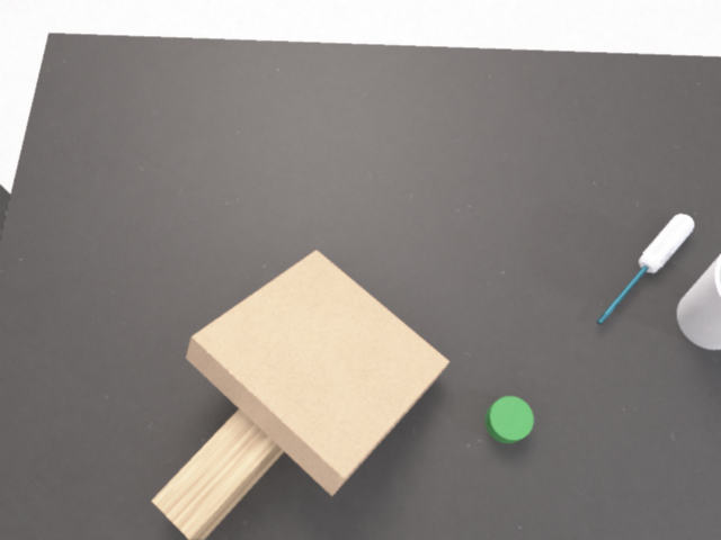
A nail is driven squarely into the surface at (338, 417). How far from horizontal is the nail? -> 64 degrees
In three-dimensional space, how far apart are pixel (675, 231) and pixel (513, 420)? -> 25.1 centimeters
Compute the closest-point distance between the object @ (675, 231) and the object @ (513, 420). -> 10.9 centimeters
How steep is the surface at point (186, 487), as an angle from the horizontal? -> 0 degrees
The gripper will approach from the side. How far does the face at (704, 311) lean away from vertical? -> 8 degrees
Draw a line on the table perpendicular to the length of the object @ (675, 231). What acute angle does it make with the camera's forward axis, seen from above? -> 47 degrees
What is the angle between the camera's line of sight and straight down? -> 22 degrees
